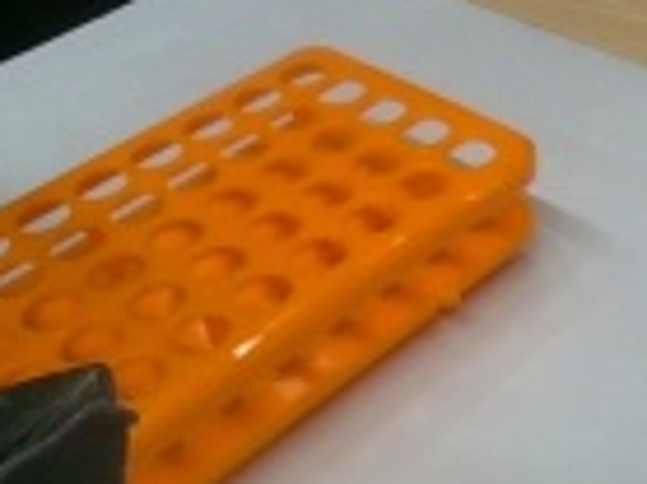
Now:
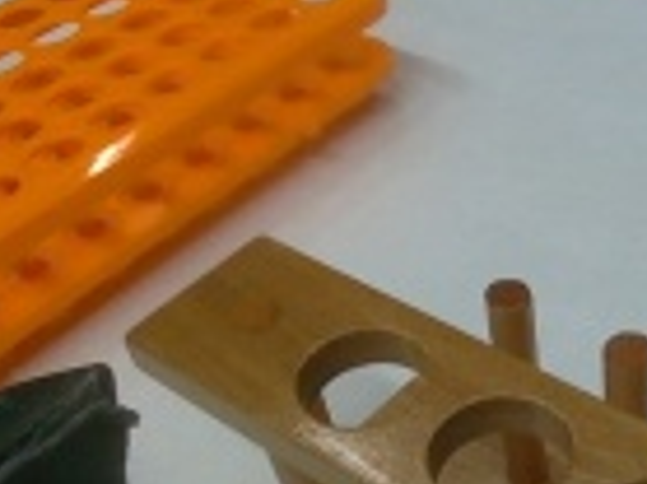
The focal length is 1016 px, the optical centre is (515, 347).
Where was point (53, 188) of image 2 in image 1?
[204, 369]
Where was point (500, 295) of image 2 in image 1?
out of view
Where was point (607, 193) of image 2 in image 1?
out of view
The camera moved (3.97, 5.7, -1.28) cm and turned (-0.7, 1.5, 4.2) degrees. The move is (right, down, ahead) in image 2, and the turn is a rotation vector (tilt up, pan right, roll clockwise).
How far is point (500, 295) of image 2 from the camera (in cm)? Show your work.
Same point in image 1: out of view, so can't triangulate
Depth ≈ 20.2 cm
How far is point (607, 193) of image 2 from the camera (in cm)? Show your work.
Same point in image 1: out of view, so can't triangulate
Depth ≈ 33.7 cm
